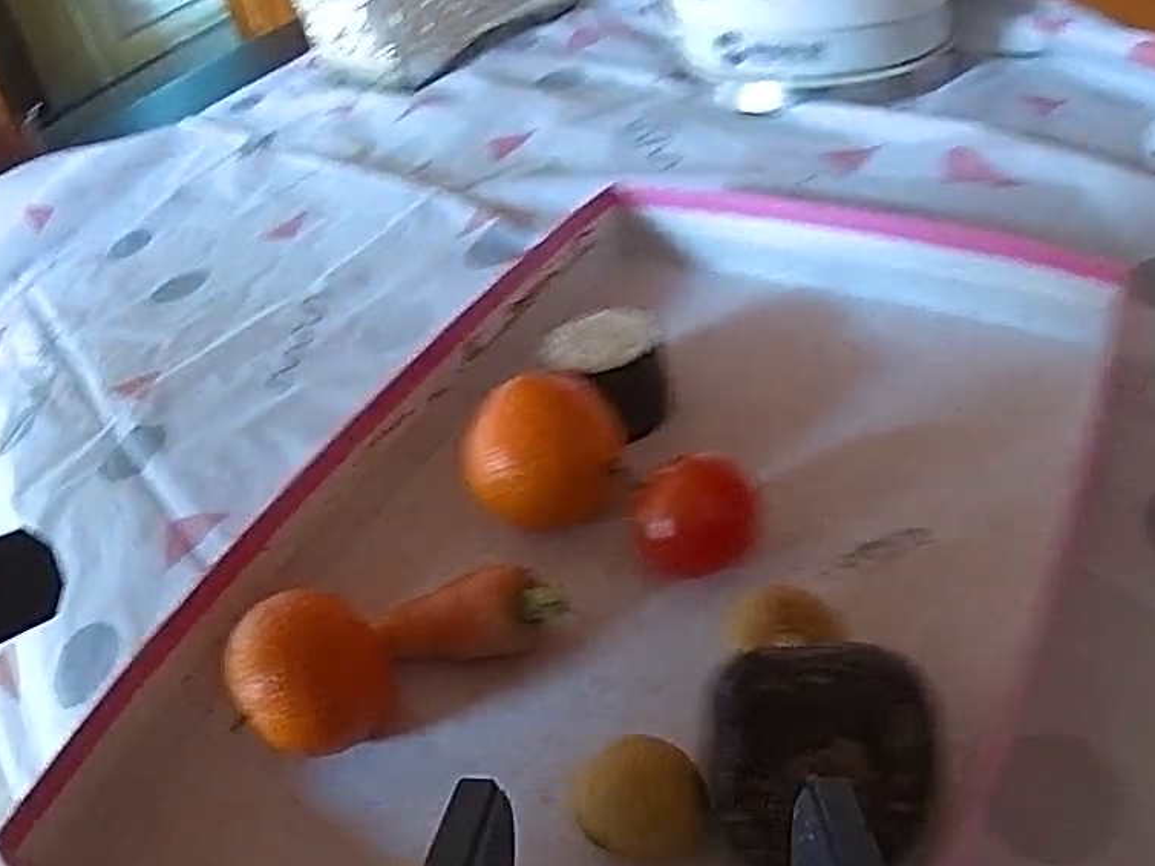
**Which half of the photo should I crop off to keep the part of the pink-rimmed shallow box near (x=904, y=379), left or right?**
left

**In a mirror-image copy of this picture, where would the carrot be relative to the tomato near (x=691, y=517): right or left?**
right

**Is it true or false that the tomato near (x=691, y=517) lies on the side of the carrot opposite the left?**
true

